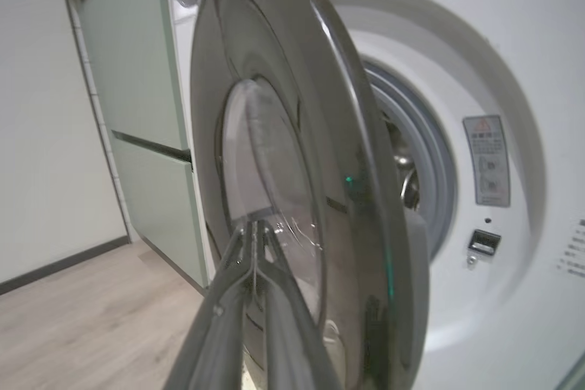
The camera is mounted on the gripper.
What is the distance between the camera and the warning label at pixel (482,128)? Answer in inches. Approximately 8.4in.
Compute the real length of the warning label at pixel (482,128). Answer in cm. close to 7.9cm
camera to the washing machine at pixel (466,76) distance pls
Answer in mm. Maybe 211mm.
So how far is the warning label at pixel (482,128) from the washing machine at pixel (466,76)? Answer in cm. It's about 4.5cm.
